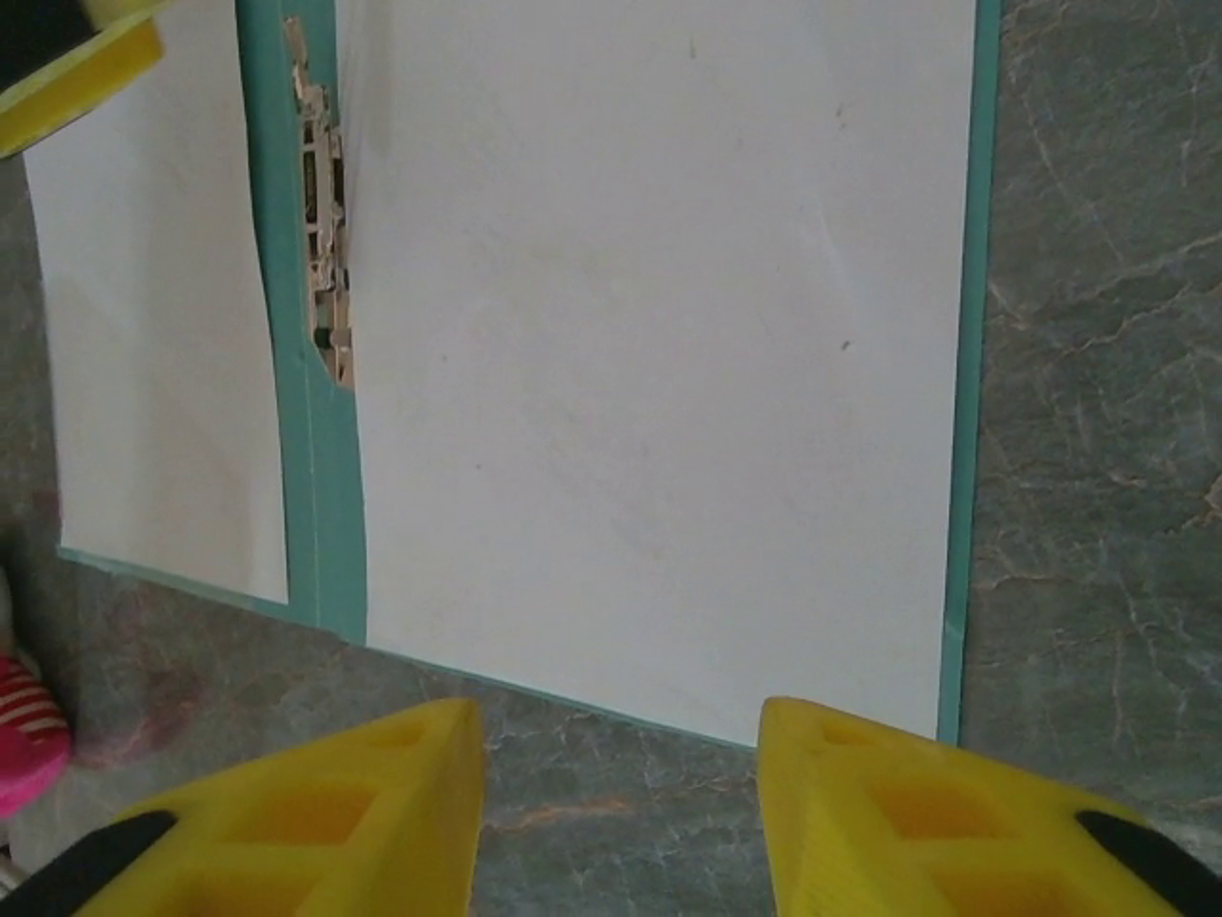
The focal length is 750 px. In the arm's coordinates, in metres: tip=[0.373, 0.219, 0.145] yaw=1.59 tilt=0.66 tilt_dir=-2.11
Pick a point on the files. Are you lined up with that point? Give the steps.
Files: at (650, 344)
Where the gripper would land if it went straight down: (878, 539)
Error right in the picture ≈ -0.067 m
Error up in the picture ≈ 0.051 m
Picture right, in the arm's axes = (cos(yaw), sin(yaw)) = (cos(1.59), sin(1.59)) = (-0.019, 1.000)
Picture up, in the arm's axes = (-sin(yaw), cos(yaw)) = (-1.000, -0.019)
Move = error right × picture right + error up × picture up = -0.067 × (-0.019, 1.000) + 0.051 × (-1.000, -0.019) = (-0.050, -0.068) m
New position = tip + move = (0.373, 0.219) + (-0.050, -0.068) = (0.323, 0.151) m
Length of the move = √((-0.050)² + (-0.068)²) = 0.084 m
Lined up (within 0.02 m)? 0.084 ≥ 0.02, so no
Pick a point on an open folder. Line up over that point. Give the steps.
Open folder: at (316, 497)
Where the gripper would land if it went straight down: (878, 539)
Error right in the picture ≈ -0.228 m
Error up in the picture ≈ -0.011 m (measured in the arm's xy plane; from this camera angle, the point appears above the landing spot)
Picture right, in the arm's axes = (cos(yaw), sin(yaw)) = (cos(1.59), sin(1.59)) = (-0.019, 1.000)
Picture up, in the arm's axes = (-sin(yaw), cos(yaw)) = (-1.000, -0.019)
Move = error right × picture right + error up × picture up = -0.228 × (-0.019, 1.000) + (-0.011) × (-1.000, -0.019) = (0.015, -0.228) m
New position = tip + move = (0.373, 0.219) + (0.015, -0.228) = (0.388, -0.009) m
Length of the move = √(0.015² + (-0.228)²) = 0.228 m
Lined up before the move (within 0.02 m)? 0.228 ≥ 0.02, so no
